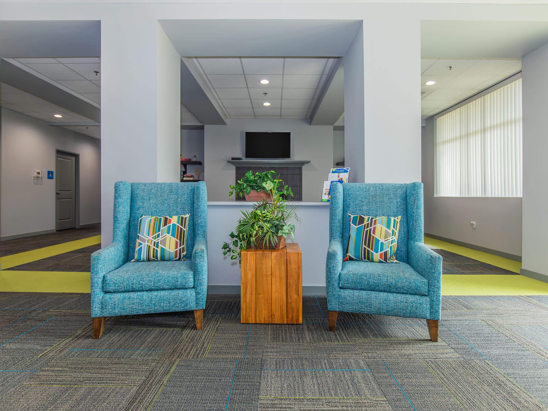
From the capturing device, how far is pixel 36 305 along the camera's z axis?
2606 mm

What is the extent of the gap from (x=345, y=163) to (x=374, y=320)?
6.06ft

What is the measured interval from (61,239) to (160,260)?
571 cm

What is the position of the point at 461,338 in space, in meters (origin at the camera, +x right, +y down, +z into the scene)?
(1.23, 0.87, 2.06)

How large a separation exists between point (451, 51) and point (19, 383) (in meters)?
4.68

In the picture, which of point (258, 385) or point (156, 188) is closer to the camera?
point (258, 385)

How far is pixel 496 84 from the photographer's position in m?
5.01

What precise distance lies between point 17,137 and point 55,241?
97.4 inches

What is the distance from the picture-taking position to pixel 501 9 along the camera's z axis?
3.00 metres

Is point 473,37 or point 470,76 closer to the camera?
point 473,37

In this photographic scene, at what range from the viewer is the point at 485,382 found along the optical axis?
1574 mm

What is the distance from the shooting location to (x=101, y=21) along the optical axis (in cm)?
297

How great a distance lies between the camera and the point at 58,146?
7863mm

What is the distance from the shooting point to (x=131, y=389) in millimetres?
1488

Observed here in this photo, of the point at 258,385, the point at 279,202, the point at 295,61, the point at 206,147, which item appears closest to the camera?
the point at 258,385

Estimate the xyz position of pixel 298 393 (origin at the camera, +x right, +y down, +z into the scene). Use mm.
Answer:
(116, 885, 1465)

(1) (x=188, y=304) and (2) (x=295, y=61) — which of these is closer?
(1) (x=188, y=304)

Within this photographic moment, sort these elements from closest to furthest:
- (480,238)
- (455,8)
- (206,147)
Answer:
(455,8)
(480,238)
(206,147)

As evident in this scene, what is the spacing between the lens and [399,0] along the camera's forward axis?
297cm

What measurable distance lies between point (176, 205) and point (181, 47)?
80.2 inches

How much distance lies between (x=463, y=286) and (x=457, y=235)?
317 centimetres

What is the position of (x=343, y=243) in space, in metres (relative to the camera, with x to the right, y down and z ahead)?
(0.54, 0.29, 2.43)

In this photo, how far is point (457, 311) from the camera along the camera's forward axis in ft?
8.36
